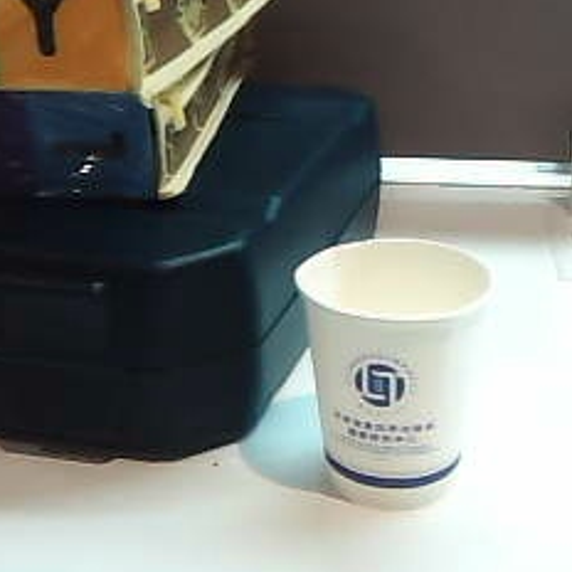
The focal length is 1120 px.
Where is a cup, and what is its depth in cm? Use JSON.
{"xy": [366, 353], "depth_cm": 39.3}
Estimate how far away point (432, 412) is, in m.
0.406
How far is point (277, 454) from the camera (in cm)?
45.8
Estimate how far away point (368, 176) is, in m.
0.621
